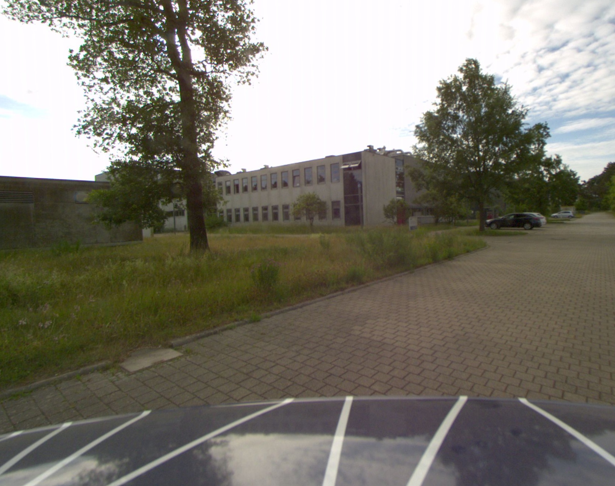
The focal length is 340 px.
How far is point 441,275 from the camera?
8.80 meters

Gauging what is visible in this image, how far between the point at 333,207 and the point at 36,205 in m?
23.6

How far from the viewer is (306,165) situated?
3826 centimetres

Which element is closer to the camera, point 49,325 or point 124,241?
point 49,325

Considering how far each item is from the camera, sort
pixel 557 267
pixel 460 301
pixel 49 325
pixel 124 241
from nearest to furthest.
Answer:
pixel 49 325 < pixel 460 301 < pixel 557 267 < pixel 124 241

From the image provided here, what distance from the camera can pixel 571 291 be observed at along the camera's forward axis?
253 inches

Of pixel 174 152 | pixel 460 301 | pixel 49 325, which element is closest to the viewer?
pixel 49 325

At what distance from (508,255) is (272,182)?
110 ft

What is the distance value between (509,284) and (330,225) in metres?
26.4

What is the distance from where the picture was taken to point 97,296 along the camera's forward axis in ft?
23.4

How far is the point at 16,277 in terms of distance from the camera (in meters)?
7.45

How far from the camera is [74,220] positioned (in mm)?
20885

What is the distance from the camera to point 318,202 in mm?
33056

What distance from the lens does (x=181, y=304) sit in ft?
18.6

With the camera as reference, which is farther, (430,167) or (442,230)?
(442,230)

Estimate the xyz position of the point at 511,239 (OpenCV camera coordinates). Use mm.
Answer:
(12773, -198, 19504)

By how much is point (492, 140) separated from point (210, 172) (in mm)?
16533

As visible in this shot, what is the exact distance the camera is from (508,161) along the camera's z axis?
59.7 feet

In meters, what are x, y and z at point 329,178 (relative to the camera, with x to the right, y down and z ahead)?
(2.62, -6.94, 36.08)

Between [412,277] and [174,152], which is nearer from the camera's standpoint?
[412,277]

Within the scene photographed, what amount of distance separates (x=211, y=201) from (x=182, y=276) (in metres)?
7.54

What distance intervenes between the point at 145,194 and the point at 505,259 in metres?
12.8

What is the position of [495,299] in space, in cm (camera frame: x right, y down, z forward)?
(368, 110, 621)
